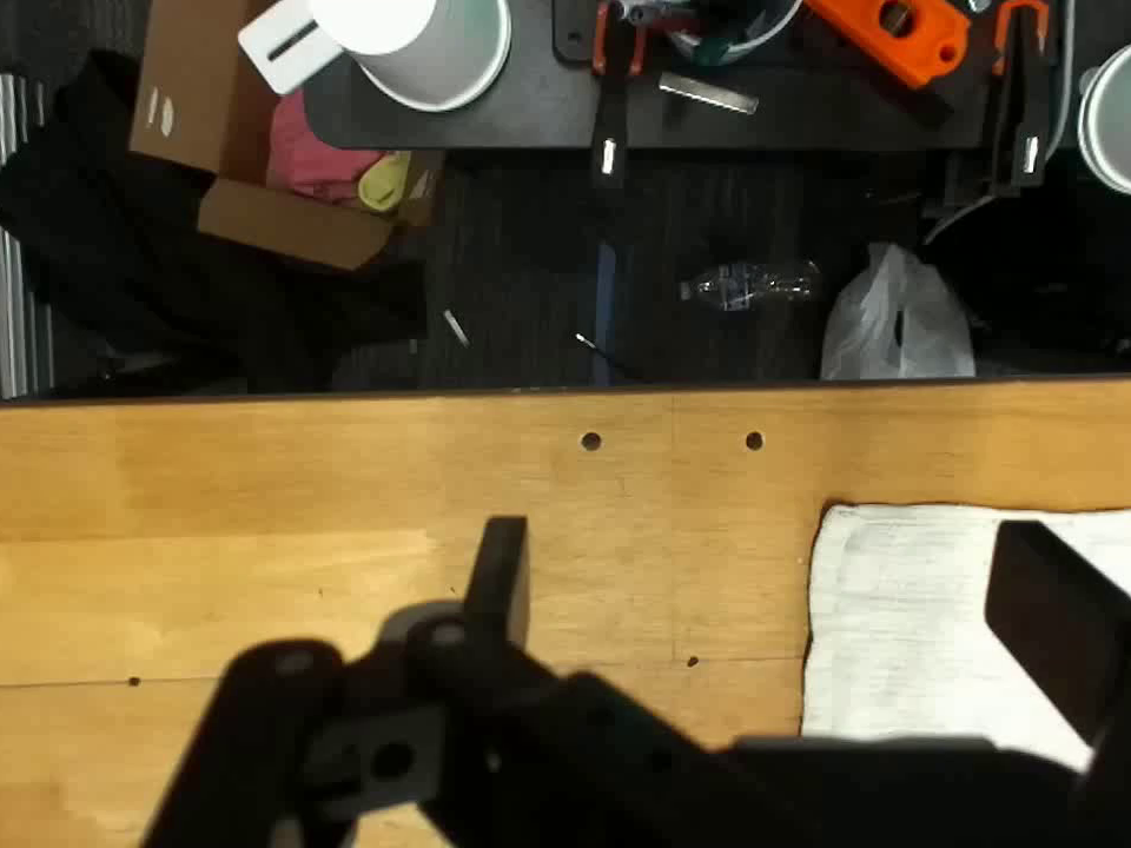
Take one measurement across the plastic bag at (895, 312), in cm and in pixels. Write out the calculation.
True size ≈ 19.4 cm
Edges: (833, 312), (964, 312)
Apparent size = 964 - 833 = 131 px
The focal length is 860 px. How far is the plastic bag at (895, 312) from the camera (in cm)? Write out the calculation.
Depth = focal length × true size / apparent size = 860 × 19.4 / 131 = 127.4 cm
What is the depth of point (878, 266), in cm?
125.9
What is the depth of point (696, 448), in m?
0.436
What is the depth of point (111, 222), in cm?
117.1
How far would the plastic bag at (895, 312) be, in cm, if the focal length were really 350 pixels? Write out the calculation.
Depth = focal length × true size / apparent size = 350 × 19.4 / 131 = 51.8 cm
